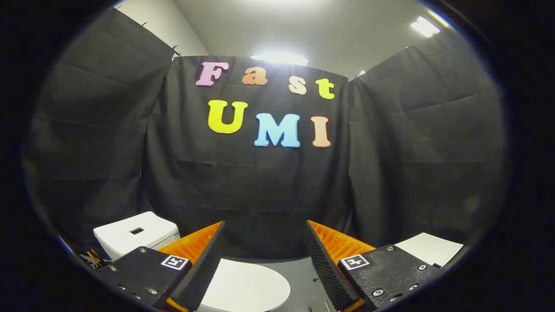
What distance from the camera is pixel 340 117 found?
4.824 ft

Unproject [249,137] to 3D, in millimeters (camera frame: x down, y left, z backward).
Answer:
(-172, 225, -1291)

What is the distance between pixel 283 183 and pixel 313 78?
1295 millimetres

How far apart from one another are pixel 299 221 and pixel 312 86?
1.472 m

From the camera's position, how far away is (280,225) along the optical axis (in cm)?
117.7

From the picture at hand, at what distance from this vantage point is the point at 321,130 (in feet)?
4.614

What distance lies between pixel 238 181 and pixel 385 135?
46.34 inches

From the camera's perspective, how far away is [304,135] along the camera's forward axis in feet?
4.517

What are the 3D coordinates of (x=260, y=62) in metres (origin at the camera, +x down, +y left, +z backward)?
(-1.160, 0.167, -1.481)

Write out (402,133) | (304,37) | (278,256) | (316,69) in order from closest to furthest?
(402,133) < (278,256) < (316,69) < (304,37)

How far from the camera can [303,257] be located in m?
1.154

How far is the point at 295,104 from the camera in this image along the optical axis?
1.436m

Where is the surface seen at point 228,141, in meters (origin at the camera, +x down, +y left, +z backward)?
(-0.129, 0.387, -1.245)

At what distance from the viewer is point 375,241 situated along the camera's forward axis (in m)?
0.752

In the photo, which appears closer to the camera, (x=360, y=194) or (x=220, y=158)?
(x=360, y=194)

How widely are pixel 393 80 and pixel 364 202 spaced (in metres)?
1.167

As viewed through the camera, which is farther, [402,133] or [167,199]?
[167,199]

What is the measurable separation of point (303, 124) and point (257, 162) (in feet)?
1.812

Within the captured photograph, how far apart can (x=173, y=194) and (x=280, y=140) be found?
0.999 m

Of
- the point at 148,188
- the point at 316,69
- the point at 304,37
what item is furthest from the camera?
the point at 304,37

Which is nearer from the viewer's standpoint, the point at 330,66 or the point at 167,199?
the point at 167,199

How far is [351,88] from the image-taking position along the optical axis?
5.148 feet

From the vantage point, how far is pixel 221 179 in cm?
117.3
